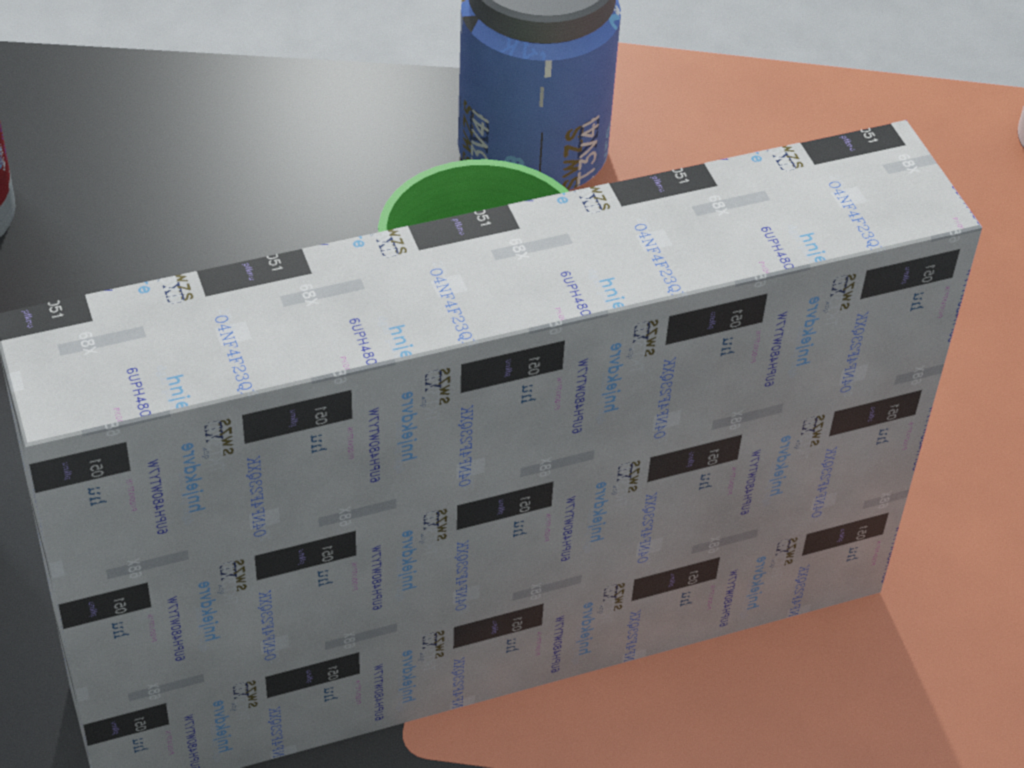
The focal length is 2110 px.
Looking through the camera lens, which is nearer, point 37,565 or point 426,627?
point 426,627

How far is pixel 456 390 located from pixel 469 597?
0.354 feet

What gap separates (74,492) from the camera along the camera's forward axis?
612 millimetres

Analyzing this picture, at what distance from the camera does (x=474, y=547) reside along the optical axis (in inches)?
27.49

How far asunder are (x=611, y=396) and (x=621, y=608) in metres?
0.119

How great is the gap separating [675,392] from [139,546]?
0.175 metres

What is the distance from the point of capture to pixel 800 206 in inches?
26.31

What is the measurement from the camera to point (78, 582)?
0.642 metres

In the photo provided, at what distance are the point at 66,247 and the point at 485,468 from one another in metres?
0.324

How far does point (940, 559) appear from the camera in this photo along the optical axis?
0.822 m

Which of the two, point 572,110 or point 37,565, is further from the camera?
point 572,110

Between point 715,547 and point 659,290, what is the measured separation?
0.459ft

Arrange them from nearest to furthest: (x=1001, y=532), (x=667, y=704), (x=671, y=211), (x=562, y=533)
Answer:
(x=671, y=211)
(x=562, y=533)
(x=667, y=704)
(x=1001, y=532)

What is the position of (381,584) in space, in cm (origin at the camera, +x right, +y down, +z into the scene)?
(-4.3, 6.6, 69.6)

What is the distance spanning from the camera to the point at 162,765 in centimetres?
72.9

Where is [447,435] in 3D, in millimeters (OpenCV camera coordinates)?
(-20, 16, 651)

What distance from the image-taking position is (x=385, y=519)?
2.202 feet

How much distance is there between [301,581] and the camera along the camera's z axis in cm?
68.0

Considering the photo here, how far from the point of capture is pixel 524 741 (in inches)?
29.90

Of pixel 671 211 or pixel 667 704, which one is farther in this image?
pixel 667 704

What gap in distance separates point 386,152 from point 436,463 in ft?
1.109

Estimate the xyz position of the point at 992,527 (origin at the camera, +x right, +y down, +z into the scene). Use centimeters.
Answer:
(19.0, 5.7, 83.4)

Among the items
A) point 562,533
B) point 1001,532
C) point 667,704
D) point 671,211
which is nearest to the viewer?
point 671,211
